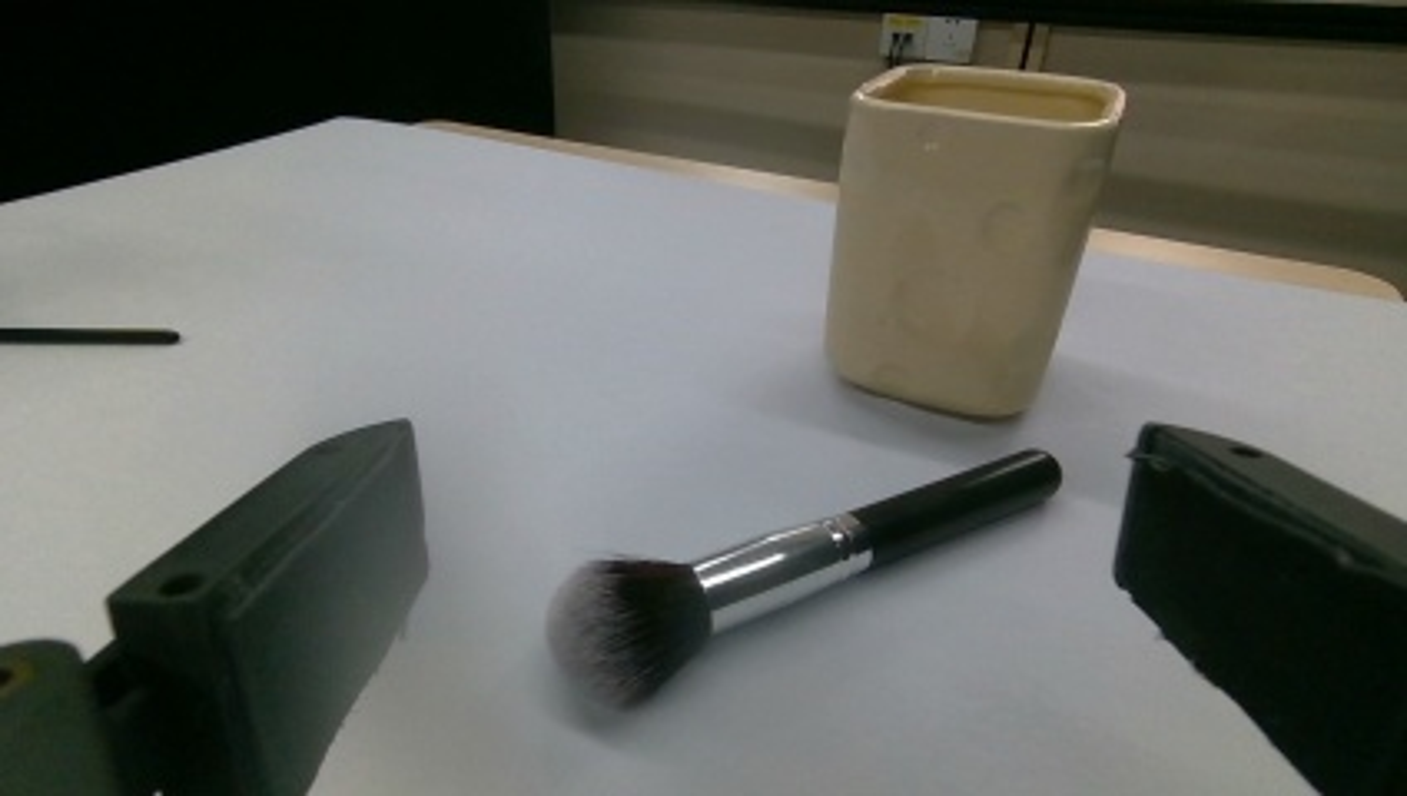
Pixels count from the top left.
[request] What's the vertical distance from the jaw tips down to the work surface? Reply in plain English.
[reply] I'd estimate 9.1 centimetres.
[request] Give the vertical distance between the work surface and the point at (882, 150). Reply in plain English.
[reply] It's 9.5 centimetres up.
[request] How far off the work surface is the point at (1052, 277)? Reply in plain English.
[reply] Its height is 6.2 centimetres.
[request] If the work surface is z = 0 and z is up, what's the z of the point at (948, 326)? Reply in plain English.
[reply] It's 4.0 centimetres up.
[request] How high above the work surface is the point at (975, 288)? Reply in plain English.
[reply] Its height is 5.6 centimetres.
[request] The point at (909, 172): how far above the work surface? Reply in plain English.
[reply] It's 9.0 centimetres up.
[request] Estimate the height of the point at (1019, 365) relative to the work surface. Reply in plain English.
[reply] Its height is 2.9 centimetres.
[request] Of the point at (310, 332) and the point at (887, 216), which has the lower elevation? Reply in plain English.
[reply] The point at (310, 332) is lower.
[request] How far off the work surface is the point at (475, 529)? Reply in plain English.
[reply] It's 0.0 centimetres up.
